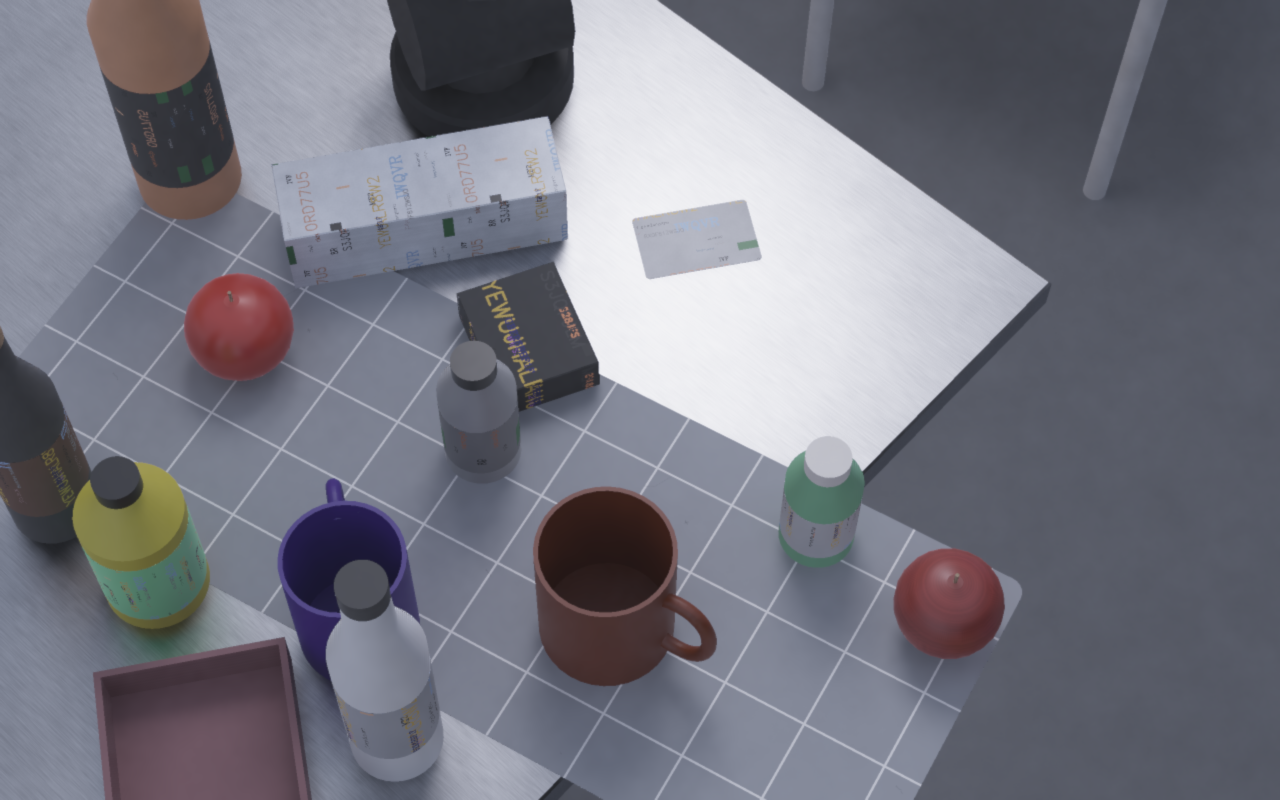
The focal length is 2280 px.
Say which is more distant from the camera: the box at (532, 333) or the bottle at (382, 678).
the box
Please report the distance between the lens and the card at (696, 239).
1.65 meters
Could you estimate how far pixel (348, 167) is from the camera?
1.61 meters
